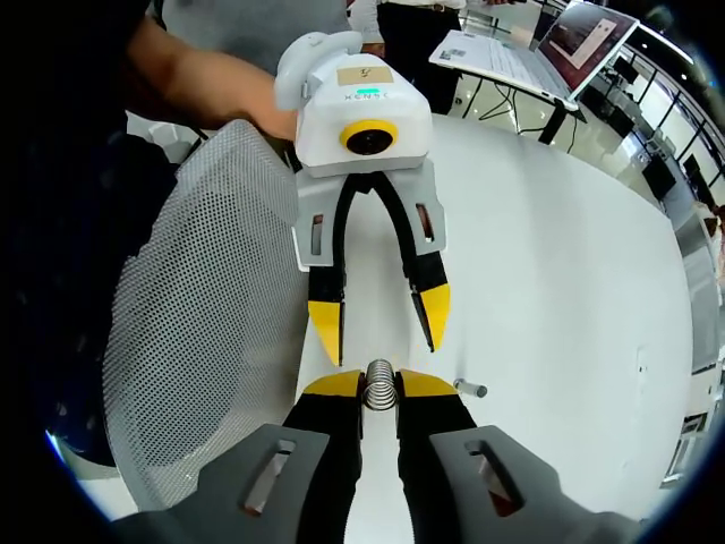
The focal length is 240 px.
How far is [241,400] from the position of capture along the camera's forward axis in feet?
0.664

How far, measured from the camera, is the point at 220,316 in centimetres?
19.3

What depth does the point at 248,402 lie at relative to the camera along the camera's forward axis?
8.16 inches

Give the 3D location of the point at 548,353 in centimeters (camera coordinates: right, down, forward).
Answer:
(22.4, 10.8, 22.9)

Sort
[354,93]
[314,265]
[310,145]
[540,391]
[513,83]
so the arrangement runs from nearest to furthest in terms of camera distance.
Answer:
[354,93] → [310,145] → [314,265] → [540,391] → [513,83]

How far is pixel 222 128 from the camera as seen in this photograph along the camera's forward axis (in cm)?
15.2

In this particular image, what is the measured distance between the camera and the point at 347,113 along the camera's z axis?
87 mm

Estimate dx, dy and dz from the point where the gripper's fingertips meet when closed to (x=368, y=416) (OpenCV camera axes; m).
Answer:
(-0.007, 0.091, 0.087)

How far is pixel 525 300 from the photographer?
25.7 cm

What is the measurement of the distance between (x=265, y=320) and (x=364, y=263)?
13.0 cm

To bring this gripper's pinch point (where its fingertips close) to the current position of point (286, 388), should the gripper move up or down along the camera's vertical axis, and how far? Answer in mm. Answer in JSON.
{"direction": "down", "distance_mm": 77}

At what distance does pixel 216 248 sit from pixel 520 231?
37.2 cm

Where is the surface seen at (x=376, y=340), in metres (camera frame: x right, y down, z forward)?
(0.005, 0.077, 0.244)

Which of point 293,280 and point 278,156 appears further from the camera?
point 293,280

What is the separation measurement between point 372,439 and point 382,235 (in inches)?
9.25

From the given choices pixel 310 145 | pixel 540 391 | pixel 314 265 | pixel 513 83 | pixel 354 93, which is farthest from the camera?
pixel 513 83

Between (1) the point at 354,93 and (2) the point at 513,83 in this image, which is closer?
(1) the point at 354,93

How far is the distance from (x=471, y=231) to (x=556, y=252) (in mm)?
149

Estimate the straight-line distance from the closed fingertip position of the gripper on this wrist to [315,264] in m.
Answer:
0.078

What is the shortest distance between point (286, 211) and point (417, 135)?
7.39 inches

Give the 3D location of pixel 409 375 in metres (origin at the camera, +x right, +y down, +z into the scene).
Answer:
(0.018, 0.050, 0.102)

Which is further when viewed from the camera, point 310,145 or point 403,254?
point 403,254

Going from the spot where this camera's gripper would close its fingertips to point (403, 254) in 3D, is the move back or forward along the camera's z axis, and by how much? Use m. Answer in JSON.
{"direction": "forward", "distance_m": 0.033}

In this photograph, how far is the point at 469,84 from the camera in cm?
169.1

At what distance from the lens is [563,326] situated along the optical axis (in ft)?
0.788

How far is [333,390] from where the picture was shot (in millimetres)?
86
